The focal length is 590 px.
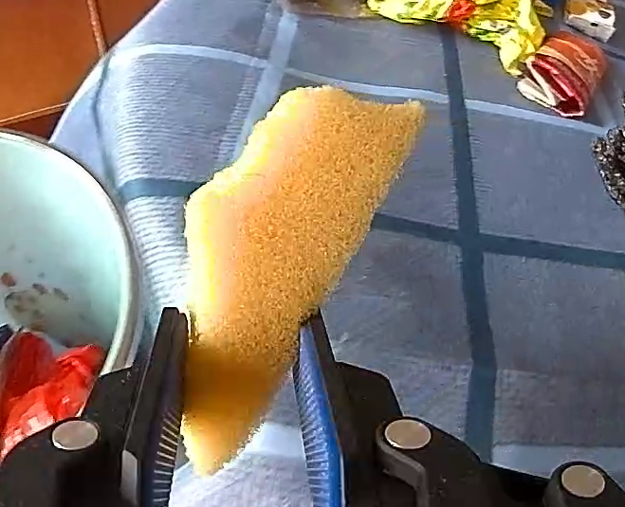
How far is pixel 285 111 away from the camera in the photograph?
0.375 ft

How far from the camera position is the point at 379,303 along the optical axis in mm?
210

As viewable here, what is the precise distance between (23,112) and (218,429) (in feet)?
2.474

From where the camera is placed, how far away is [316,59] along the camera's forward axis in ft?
1.041

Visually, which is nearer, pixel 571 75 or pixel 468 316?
pixel 468 316

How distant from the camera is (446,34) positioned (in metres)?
0.364

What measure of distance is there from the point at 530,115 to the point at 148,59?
0.221 m

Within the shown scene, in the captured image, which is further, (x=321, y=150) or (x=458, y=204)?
(x=458, y=204)

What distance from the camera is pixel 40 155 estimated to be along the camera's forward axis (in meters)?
0.258

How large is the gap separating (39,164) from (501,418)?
0.233m

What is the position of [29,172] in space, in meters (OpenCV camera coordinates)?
(-0.142, -0.039, 0.270)

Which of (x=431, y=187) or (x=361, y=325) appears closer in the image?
(x=361, y=325)

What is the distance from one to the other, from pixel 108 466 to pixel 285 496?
0.338 feet

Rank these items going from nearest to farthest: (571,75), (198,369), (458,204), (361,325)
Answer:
(198,369) → (361,325) → (458,204) → (571,75)

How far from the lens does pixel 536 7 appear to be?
1.332 feet

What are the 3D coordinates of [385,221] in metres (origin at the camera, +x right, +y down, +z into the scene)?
(0.031, -0.013, 0.245)

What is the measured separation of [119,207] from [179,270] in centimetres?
5.0

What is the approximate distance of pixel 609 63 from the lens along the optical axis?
377 millimetres

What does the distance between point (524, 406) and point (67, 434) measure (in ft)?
0.528

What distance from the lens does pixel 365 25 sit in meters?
0.354

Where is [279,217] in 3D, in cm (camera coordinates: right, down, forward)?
(-0.6, -0.7, 11.2)

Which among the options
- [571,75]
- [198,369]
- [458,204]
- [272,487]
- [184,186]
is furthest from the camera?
[571,75]

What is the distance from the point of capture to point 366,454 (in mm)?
83
